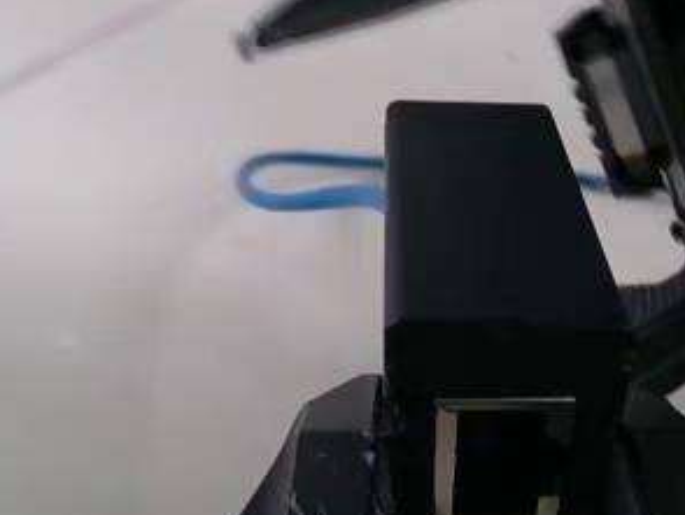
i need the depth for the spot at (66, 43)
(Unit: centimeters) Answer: 37.7 centimeters
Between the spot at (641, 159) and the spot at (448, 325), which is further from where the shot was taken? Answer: The spot at (641, 159)
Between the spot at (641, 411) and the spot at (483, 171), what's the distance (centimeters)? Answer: 3.1 centimeters
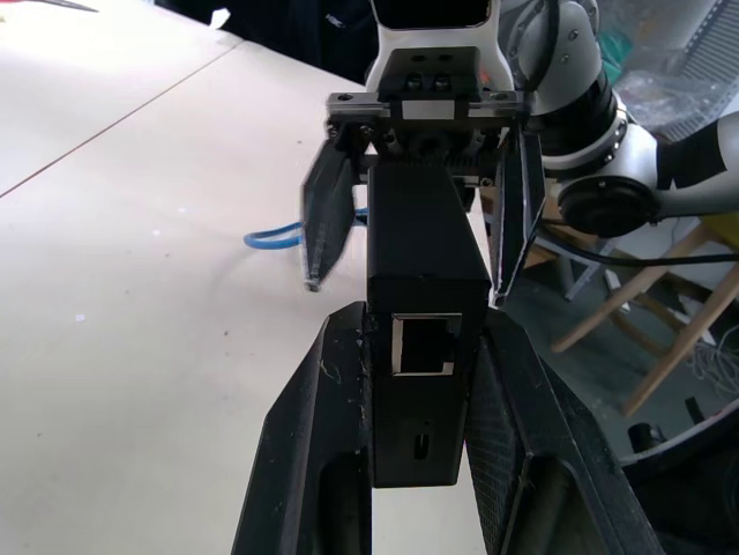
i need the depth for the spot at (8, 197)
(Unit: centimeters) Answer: 30.0 centimeters
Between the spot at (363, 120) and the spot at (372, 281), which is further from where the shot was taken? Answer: The spot at (363, 120)
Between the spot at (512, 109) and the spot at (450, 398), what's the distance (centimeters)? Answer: 10.3 centimeters
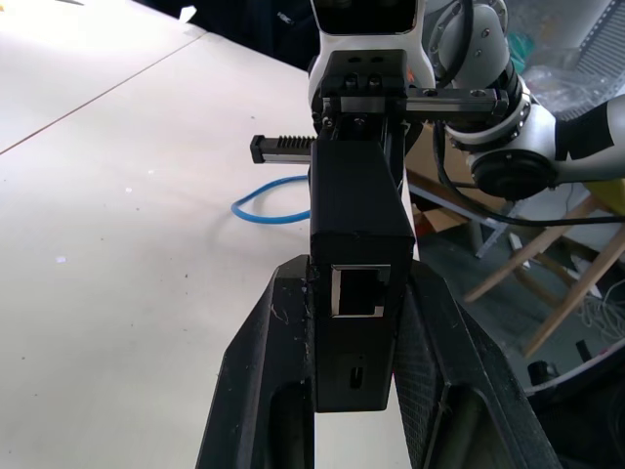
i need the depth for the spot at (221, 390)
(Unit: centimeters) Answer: 6.1 centimeters
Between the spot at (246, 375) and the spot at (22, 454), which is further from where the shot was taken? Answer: The spot at (22, 454)
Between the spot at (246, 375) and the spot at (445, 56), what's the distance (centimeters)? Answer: 23.4 centimeters
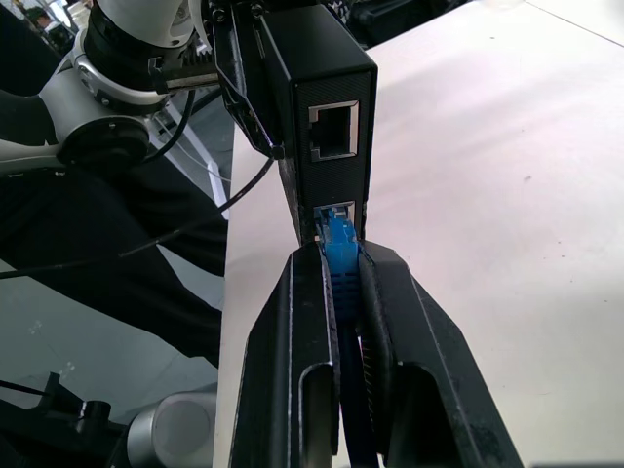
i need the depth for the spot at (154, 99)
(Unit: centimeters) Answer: 25.5 centimeters
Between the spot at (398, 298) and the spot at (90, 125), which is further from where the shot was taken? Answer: The spot at (90, 125)
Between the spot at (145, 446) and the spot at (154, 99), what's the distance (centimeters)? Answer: 34.9 centimeters
